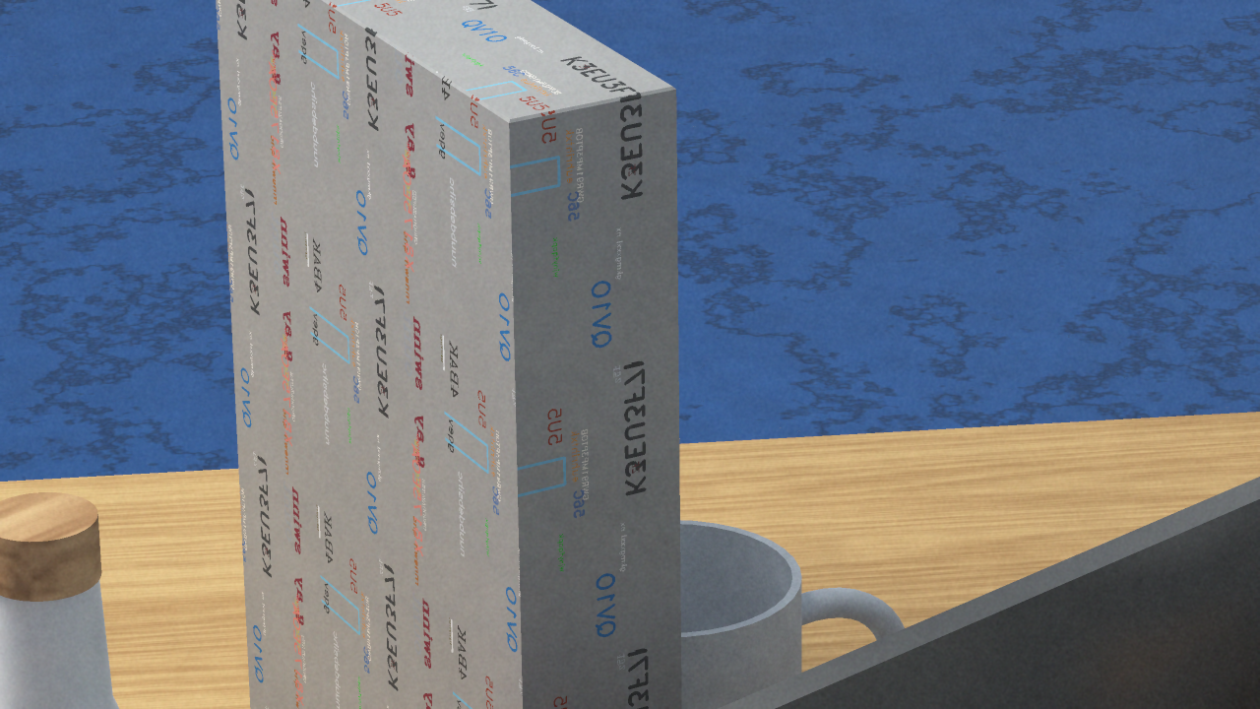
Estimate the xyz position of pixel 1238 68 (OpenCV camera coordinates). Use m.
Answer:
(0.573, -0.269, 4.528)

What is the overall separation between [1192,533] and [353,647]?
10.63 inches

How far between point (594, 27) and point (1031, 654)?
127.67 inches

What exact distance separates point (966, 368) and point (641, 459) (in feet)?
8.147

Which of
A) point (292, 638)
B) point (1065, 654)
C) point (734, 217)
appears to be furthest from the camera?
point (734, 217)

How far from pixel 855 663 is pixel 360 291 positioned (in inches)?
7.81

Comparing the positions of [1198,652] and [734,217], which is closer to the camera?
[1198,652]

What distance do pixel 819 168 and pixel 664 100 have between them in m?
2.929

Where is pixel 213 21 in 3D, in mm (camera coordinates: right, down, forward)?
(-406, -325, 4686)

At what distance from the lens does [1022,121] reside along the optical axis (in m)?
4.405

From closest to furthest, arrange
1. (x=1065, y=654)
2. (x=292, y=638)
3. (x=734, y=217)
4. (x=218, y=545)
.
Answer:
(x=1065, y=654), (x=292, y=638), (x=218, y=545), (x=734, y=217)

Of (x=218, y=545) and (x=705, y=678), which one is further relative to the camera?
(x=218, y=545)

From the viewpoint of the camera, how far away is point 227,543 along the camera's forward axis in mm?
1762

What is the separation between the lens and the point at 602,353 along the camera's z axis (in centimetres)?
139.8

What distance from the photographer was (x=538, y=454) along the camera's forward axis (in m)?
1.400

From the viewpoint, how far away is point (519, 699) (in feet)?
4.691

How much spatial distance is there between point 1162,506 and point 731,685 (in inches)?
12.20

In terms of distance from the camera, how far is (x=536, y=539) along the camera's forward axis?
1410 millimetres

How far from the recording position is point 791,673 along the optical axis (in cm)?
154.5

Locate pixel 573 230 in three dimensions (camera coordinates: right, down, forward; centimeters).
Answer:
(-1.6, -3.5, 137.9)

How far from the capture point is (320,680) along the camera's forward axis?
5.141 feet

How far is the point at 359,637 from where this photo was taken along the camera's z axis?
1530 mm
